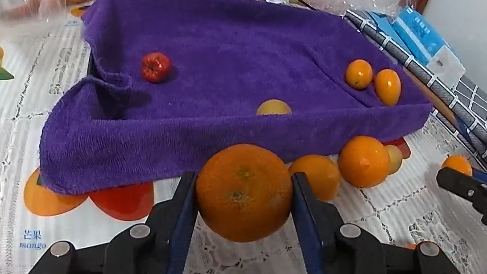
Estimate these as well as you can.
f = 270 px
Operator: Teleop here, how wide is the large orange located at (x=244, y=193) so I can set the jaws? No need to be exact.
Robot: 4 centimeters
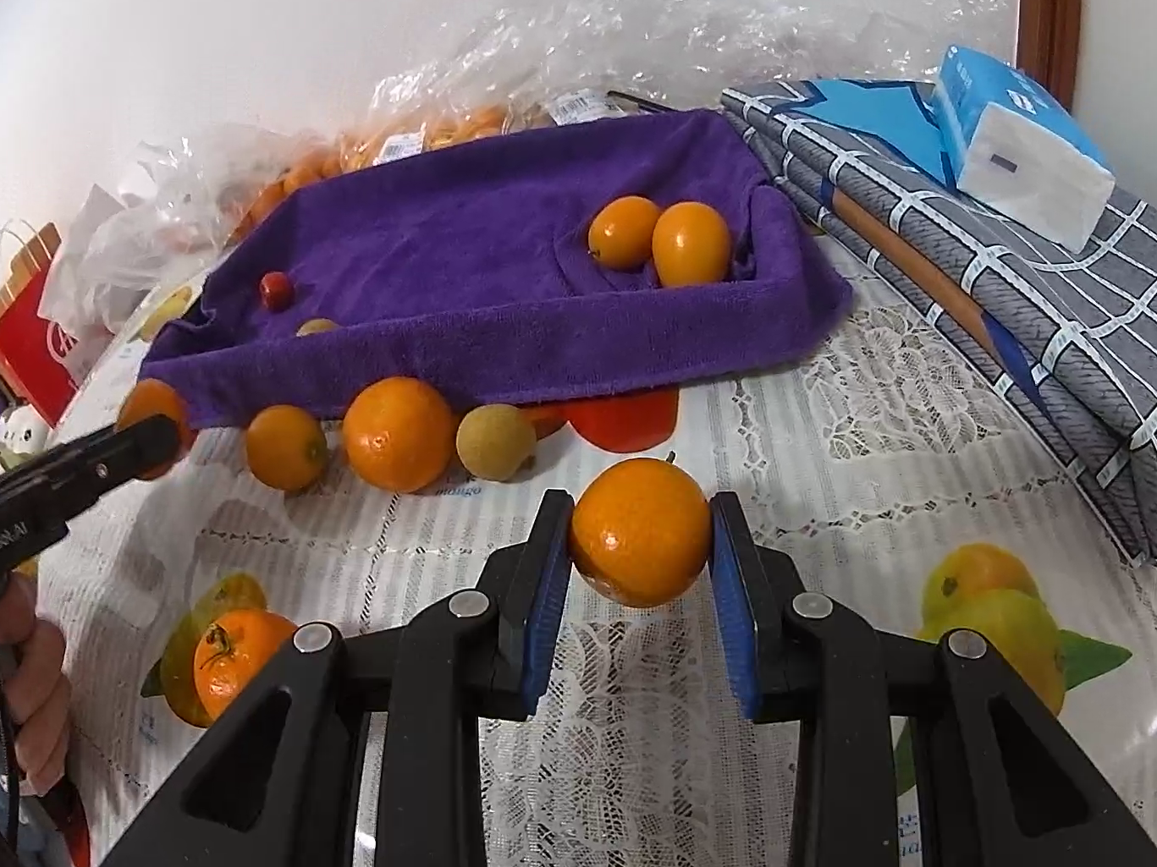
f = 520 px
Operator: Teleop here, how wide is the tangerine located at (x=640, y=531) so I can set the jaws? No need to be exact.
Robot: 3 centimeters
